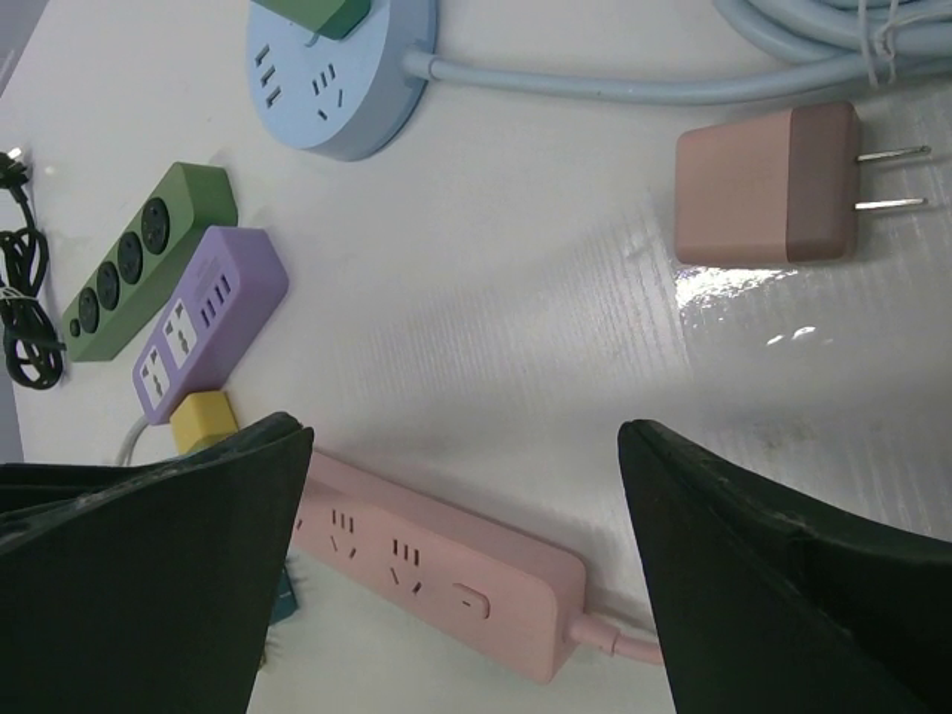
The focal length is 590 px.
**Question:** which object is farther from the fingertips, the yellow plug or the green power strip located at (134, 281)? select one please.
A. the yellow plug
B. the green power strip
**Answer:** B. the green power strip

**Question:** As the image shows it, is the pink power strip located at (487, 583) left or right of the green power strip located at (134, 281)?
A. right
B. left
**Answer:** A. right

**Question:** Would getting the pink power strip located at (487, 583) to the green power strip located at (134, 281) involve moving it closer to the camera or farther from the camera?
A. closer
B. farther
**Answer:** B. farther

